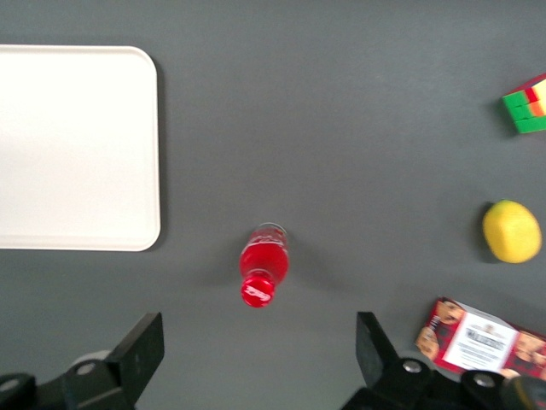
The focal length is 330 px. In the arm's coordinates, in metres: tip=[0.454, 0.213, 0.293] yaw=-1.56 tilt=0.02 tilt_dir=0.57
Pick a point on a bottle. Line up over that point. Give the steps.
Bottle: at (264, 264)
Spot straight below the gripper: (273, 220)
Gap right in the image ≈ -0.005 m
Gap up in the image ≈ -0.020 m
Image right, in the arm's axes = (cos(yaw), sin(yaw)) = (cos(-1.56), sin(-1.56)) = (0.011, -1.000)
Image up, in the arm's axes = (-sin(yaw), cos(yaw)) = (1.000, 0.011)
Move = gap right * image right + gap up * image up = -0.005 * (0.011, -1.000) + (-0.020) * (1.000, 0.011) = (-0.020, 0.005) m
Goal = tip + move = (0.454, 0.213) + (-0.020, 0.005) = (0.434, 0.218) m
Distance to move = sqrt((-0.020)^2 + 0.005^2) = 0.021 m
Lined up before moving (within 0.02 m)? 0.021 >= 0.02, so no
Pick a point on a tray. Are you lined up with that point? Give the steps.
Tray: at (80, 166)
Spot straight below the gripper: (273, 220)
Gap right in the image ≈ -0.255 m
Gap up in the image ≈ 0.078 m
Image right, in the arm's axes = (cos(yaw), sin(yaw)) = (cos(-1.56), sin(-1.56)) = (0.011, -1.000)
Image up, in the arm's axes = (-sin(yaw), cos(yaw)) = (1.000, 0.011)
Move = gap right * image right + gap up * image up = -0.255 * (0.011, -1.000) + 0.078 * (1.000, 0.011) = (0.075, 0.256) m
Goal = tip + move = (0.454, 0.213) + (0.075, 0.256) = (0.529, 0.469) m
Distance to move = sqrt(0.075^2 + 0.256^2) = 0.267 m
Lined up (within 0.02 m)? 0.267 >= 0.02, so no
